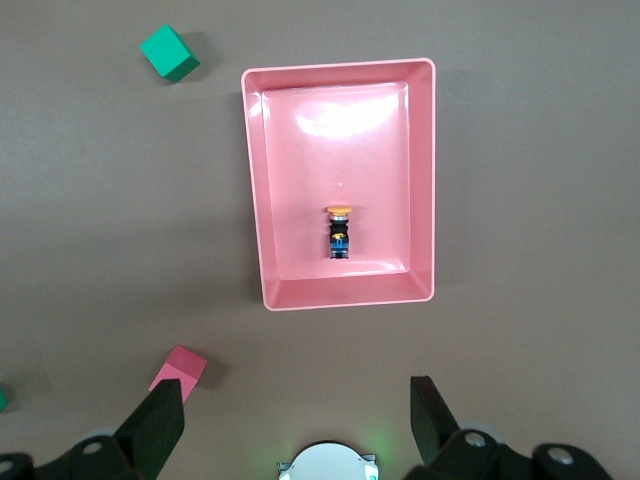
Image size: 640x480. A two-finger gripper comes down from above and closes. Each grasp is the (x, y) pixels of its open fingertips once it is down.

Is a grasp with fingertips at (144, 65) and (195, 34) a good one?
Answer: Yes

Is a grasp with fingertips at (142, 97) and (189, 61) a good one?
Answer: No

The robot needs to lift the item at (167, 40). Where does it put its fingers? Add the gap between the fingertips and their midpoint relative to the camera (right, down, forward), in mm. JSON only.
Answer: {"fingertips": [[154, 71], [193, 39]], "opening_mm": 71, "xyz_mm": [-209, -262, 541]}

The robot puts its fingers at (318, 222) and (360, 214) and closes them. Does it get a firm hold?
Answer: Yes

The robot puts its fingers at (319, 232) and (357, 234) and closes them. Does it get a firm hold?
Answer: Yes

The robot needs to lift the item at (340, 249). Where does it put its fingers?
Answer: [[322, 231], [353, 231]]

